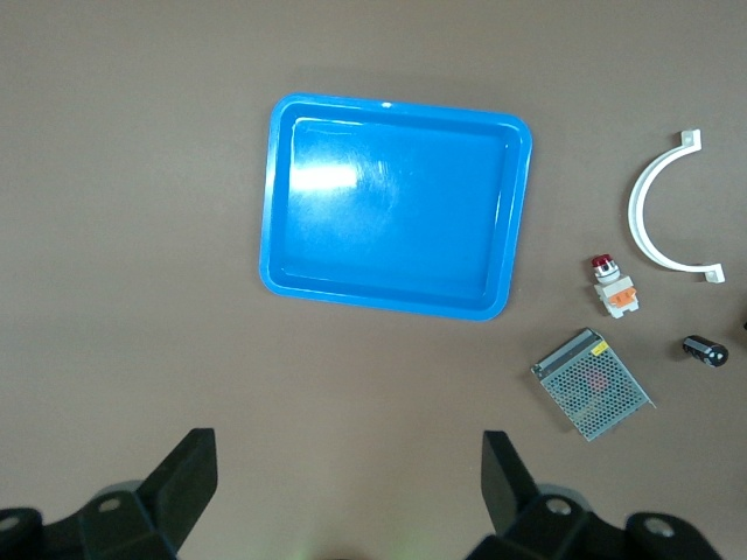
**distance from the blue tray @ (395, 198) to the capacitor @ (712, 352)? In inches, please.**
The segment joining the blue tray @ (395, 198) and the capacitor @ (712, 352) has a length of 17.6 inches.

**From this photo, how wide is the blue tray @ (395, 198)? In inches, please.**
The width across the blue tray @ (395, 198) works out to 12.9 inches.

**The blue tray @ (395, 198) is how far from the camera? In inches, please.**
The camera is separated from the blue tray @ (395, 198) by 24.0 inches.

